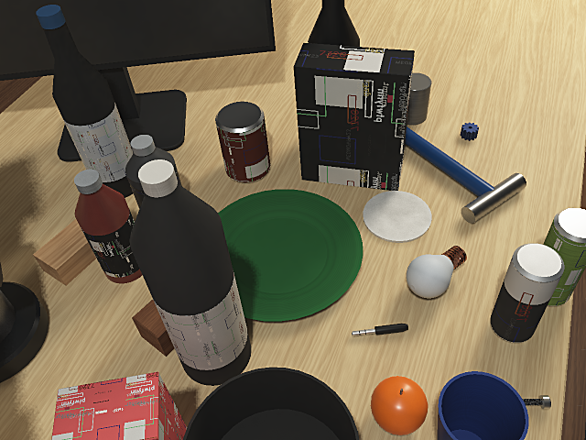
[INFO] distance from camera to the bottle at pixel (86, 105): 0.772m
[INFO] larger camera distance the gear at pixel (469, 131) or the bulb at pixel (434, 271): The gear
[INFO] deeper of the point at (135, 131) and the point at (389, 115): The point at (135, 131)
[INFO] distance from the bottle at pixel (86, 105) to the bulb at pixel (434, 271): 0.511m
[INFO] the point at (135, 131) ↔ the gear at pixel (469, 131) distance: 0.571m
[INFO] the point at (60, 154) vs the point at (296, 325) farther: The point at (60, 154)
